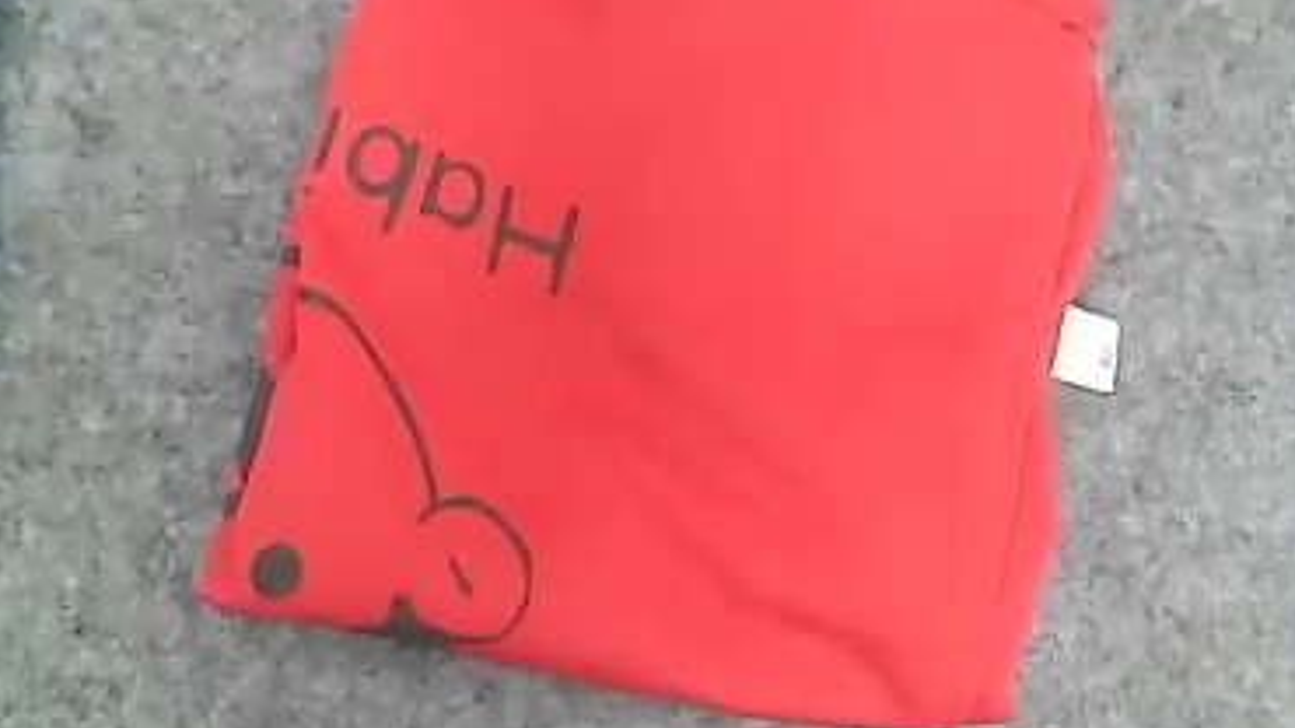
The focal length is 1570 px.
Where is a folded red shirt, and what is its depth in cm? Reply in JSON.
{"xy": [691, 236], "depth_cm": 29.5}
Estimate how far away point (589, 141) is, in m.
0.29
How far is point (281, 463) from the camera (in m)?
0.28
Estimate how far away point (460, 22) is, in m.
0.28
